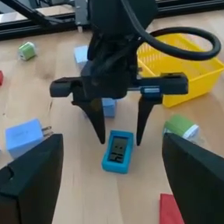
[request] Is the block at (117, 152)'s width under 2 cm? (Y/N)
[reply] N.
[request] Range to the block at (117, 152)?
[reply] 13.9 in.
